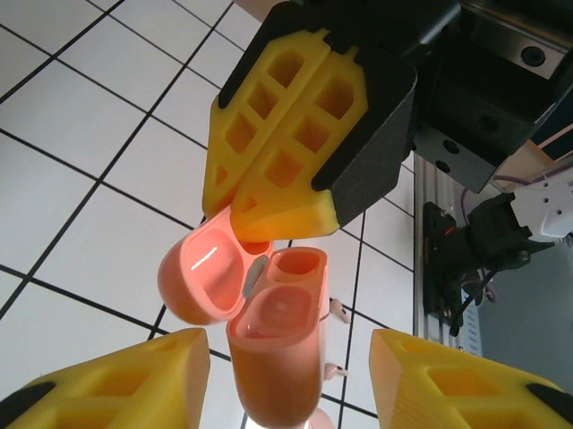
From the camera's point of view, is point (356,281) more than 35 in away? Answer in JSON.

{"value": false}

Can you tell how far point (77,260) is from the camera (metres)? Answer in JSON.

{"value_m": 0.281}

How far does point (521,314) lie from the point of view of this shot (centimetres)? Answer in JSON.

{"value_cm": 61.2}

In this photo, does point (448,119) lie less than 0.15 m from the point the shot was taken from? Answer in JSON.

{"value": true}

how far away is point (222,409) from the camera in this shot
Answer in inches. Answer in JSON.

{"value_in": 11.5}

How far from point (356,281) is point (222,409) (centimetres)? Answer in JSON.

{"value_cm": 21.7}

